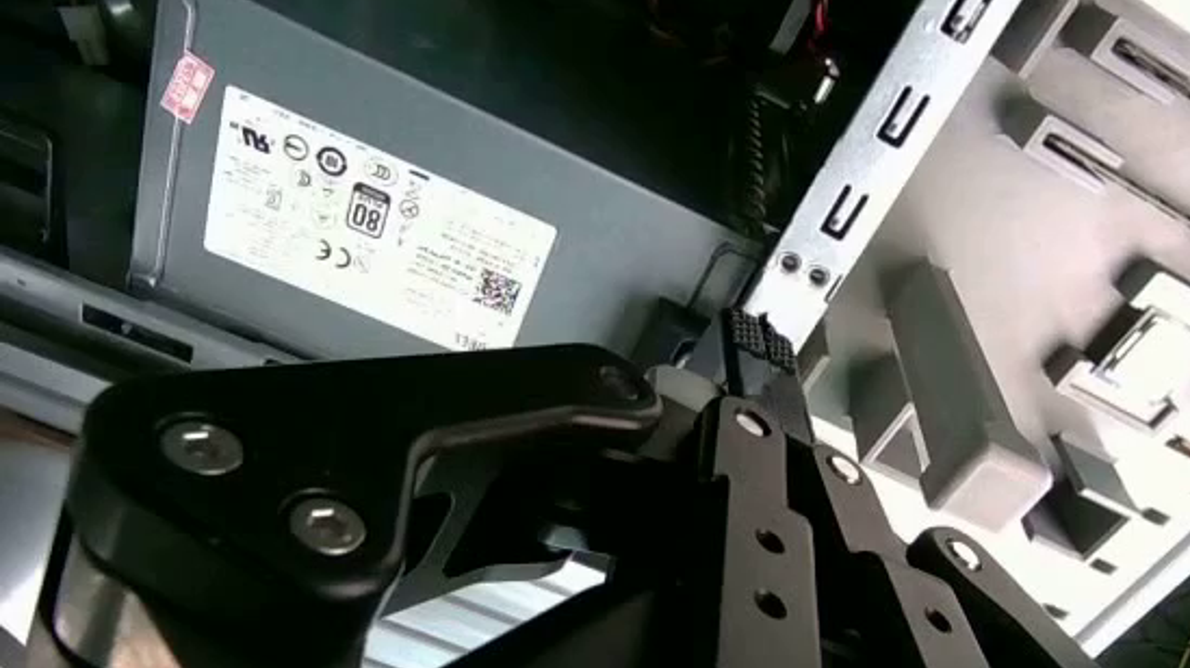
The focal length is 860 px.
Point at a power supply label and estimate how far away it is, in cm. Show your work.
Location: (315, 211)
Opposite edges: (216, 167), (531, 295)
Apparent size = √((531 − 216)² + (295 − 167)²) = 340 px
True size ≈ 7.7 cm
Distance from the camera = focal length × true size ÷ apparent size = 860 × 7.7 ÷ 340 = 19.5 cm
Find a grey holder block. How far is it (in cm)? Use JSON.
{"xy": [985, 478], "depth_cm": 25.1}
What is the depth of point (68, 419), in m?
0.431
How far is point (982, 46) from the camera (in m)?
0.160
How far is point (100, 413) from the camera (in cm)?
7.2
